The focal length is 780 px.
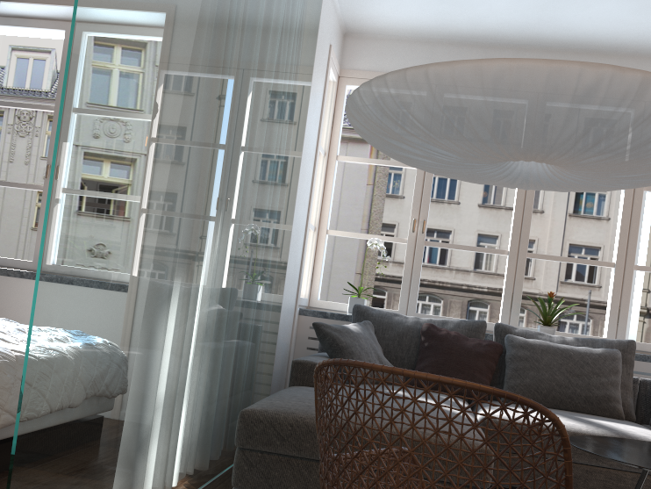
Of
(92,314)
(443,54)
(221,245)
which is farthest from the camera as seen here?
(443,54)

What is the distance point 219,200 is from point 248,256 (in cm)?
61

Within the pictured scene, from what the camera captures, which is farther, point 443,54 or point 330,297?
point 330,297

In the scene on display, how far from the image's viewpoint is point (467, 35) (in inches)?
212

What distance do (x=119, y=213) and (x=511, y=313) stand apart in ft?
12.1

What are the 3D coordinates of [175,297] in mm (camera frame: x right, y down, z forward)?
(-512, 180, 2634)

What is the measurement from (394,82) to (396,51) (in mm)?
3055

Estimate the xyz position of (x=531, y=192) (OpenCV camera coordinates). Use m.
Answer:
(1.39, -0.35, 5.33)

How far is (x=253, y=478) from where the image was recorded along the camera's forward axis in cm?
290

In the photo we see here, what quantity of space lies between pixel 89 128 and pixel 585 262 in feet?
13.5

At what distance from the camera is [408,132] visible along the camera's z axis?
9.27 ft

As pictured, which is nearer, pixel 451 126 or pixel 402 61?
pixel 451 126

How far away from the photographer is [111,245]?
207 centimetres

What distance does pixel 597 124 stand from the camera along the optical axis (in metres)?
2.47

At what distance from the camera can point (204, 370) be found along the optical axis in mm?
3083

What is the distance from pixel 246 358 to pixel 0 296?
1.93 metres

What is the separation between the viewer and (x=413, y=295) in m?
5.37

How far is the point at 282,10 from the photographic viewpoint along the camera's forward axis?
12.1 ft

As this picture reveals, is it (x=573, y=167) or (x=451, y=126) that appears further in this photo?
(x=573, y=167)

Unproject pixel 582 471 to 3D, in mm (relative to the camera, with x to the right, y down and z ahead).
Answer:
(1217, 1074, 3669)

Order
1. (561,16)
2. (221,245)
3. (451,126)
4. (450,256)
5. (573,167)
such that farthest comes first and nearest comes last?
(450,256)
(561,16)
(221,245)
(573,167)
(451,126)

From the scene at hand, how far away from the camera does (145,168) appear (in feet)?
7.36

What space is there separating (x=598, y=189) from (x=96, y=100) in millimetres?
2121
